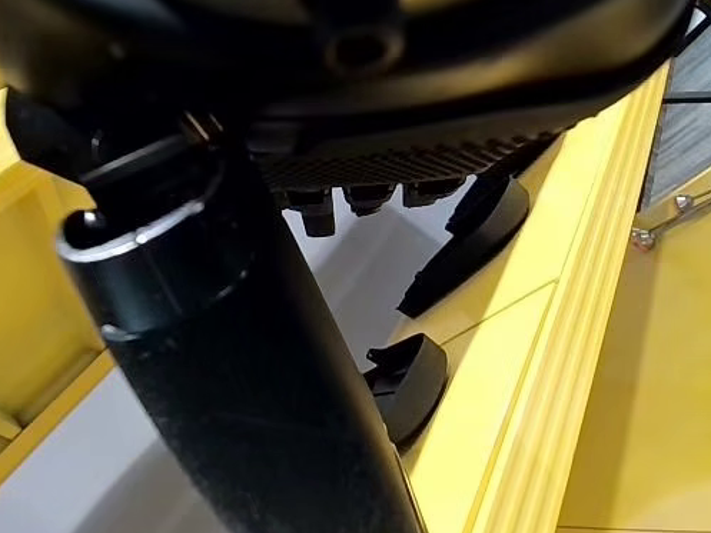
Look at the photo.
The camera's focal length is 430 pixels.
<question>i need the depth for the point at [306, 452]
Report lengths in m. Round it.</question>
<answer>From where the picture was taken, the point at [306, 452] is about 0.06 m away.</answer>
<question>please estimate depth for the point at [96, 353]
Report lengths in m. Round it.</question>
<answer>In camera coordinates, the point at [96, 353] has a depth of 0.54 m.</answer>
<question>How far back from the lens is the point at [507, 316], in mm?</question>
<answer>Along the camera's viewing axis, the point at [507, 316] is 386 mm out.</answer>
